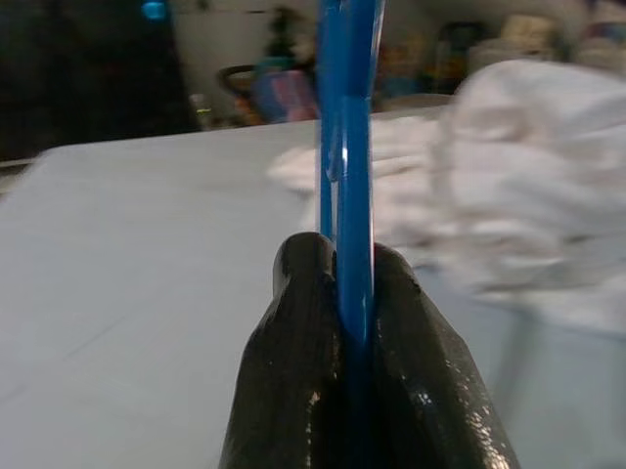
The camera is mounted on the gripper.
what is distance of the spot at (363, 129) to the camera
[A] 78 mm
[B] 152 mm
[A]
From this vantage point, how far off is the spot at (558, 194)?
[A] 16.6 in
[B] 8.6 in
[B]
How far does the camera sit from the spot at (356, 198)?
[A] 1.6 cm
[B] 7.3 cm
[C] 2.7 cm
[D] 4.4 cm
[B]
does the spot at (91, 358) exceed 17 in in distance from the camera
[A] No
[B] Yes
[A]
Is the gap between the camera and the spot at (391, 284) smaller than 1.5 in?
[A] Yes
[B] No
[B]
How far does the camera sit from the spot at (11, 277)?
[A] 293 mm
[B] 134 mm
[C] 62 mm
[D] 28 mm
[A]
